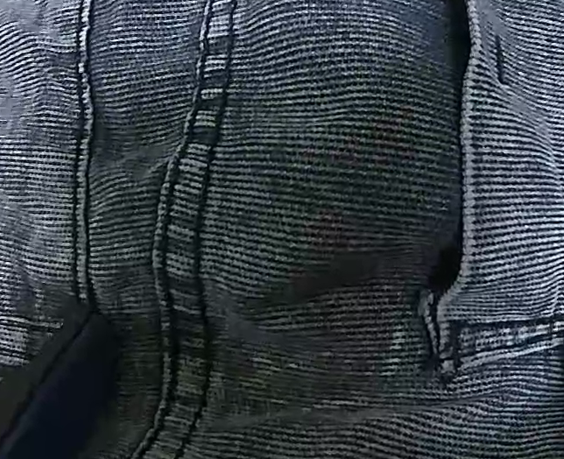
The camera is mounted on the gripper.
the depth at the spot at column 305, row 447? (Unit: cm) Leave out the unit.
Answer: 9.3
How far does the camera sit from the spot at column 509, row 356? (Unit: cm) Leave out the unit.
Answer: 9.2
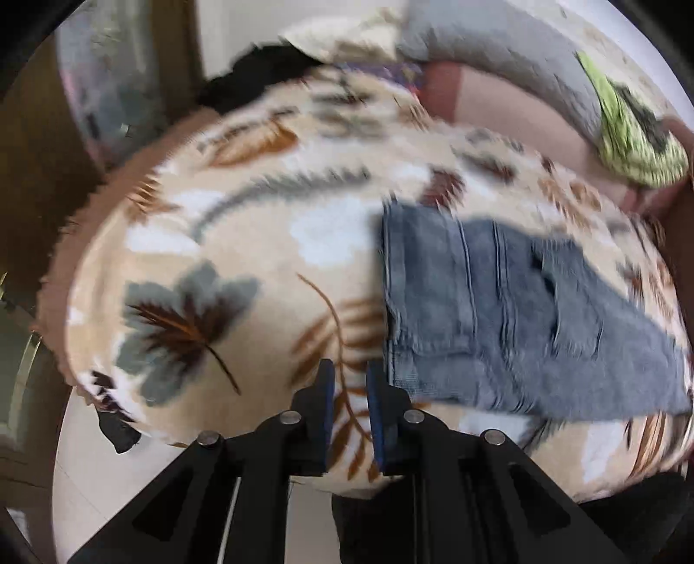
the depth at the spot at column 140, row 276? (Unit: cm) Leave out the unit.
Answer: 21.4
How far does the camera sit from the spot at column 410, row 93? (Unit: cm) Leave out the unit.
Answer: 50.9
